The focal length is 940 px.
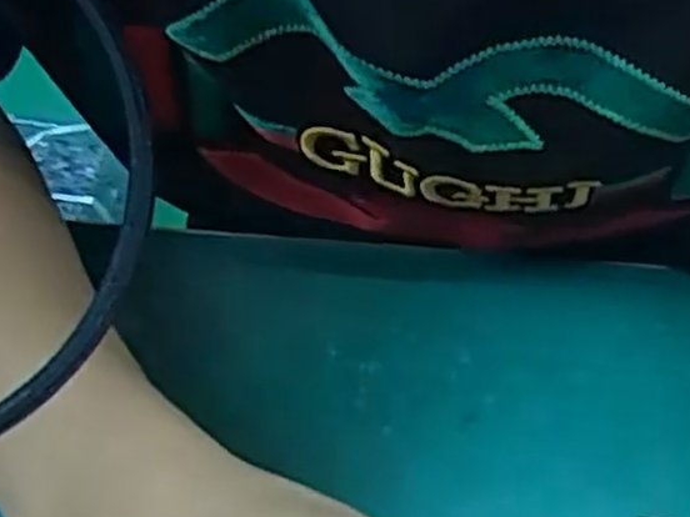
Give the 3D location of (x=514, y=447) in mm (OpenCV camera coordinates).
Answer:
(57, 62, 307)

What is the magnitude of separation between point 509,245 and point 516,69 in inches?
4.78

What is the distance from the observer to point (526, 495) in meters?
0.297

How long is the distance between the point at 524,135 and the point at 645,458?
121 mm

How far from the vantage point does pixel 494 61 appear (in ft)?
0.793

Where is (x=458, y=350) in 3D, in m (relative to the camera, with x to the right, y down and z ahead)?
(0.040, 0.032, 0.327)

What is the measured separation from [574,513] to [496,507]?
0.025 meters

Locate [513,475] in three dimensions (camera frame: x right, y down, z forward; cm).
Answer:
(5.5, 7.0, 30.2)

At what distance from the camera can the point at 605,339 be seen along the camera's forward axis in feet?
1.065

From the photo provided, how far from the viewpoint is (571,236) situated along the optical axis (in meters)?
0.340

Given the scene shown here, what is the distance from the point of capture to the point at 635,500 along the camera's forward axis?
298mm

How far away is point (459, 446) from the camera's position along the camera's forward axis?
0.309 metres

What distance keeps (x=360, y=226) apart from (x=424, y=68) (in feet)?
0.413

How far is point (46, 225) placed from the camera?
0.993 feet

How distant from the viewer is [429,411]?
1.036ft

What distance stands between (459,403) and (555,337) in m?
0.042

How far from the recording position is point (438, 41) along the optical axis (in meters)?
0.231

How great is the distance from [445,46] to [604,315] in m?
0.140
